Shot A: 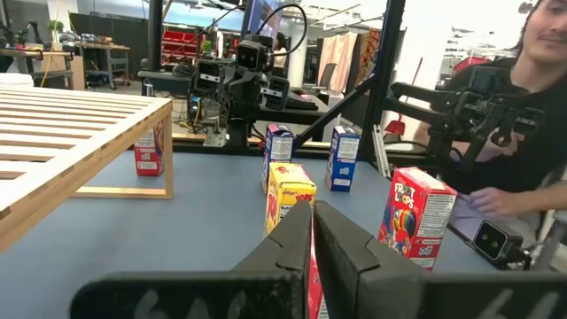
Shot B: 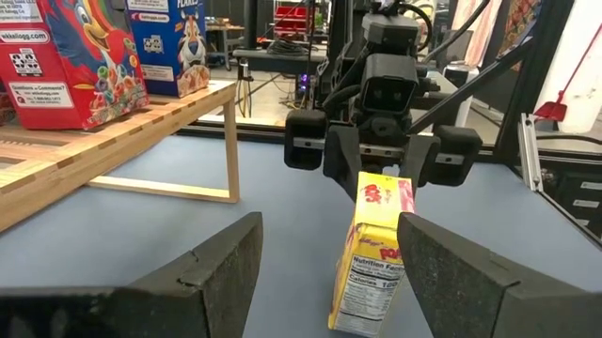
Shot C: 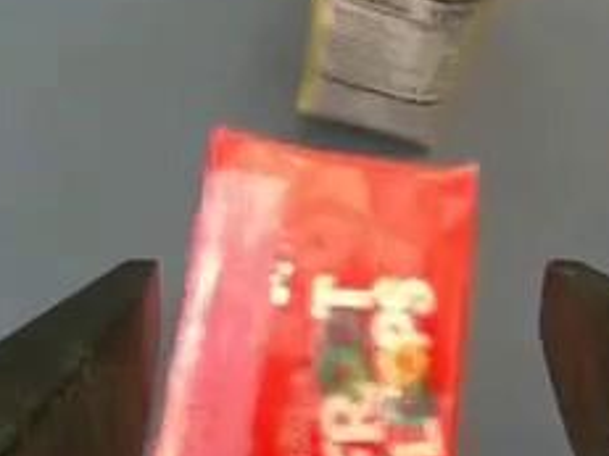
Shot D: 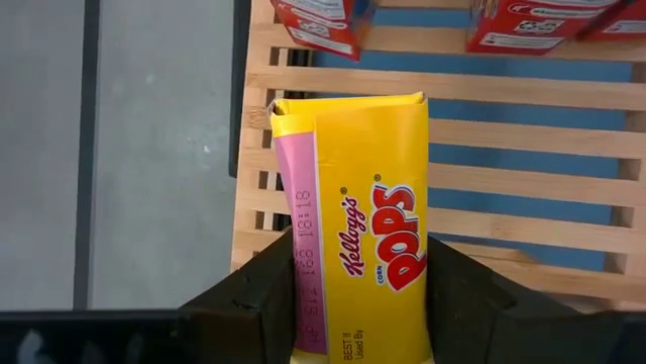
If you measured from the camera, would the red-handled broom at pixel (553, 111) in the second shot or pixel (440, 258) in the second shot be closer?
pixel (440, 258) in the second shot
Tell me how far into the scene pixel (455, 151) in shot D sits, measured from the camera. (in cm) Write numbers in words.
twenty centimetres
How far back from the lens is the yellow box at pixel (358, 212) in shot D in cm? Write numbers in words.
eight centimetres
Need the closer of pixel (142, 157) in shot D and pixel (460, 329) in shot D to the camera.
pixel (460, 329) in shot D
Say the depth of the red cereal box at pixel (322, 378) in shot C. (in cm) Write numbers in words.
thirteen centimetres
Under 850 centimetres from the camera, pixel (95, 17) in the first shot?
yes
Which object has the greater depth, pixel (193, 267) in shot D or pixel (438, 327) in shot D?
pixel (193, 267) in shot D
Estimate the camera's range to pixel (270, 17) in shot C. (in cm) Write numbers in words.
twenty-eight centimetres
